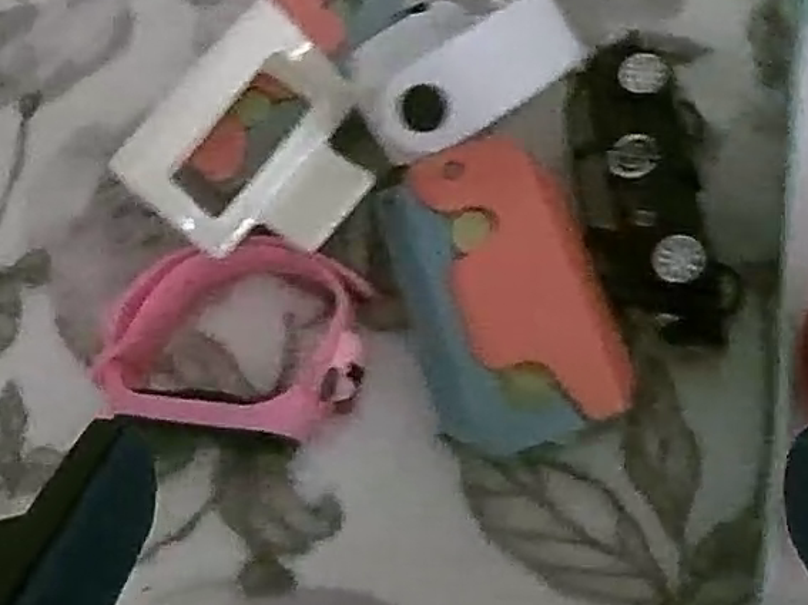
> How long is the black toy car from one end to the other? (in mm) Reply in plain English.
That's around 69 mm.
> Estimate the black toy car's real width, not how big it looks in the image. (in mm) Reply in plain English.
27 mm or so.
> The black toy car is how far from the camera? (in mm) Reply in plain English.
The black toy car sits about 188 mm away.
